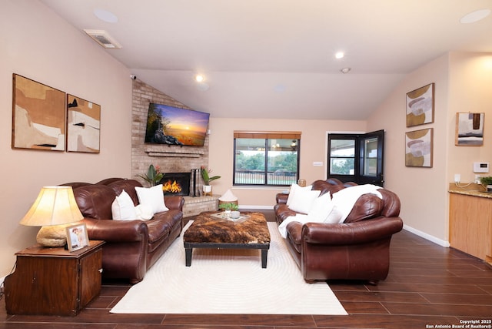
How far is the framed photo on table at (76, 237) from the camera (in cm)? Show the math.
Edge pixels: (77, 223), (77, 250)
True size ≈ 23.0 cm
Apparent size = 250 − 223 = 27 px
Focal length ≈ 220 px
Depth = focal length × true size / apparent size = 220 × 23.0 / 27 = 187.4 cm
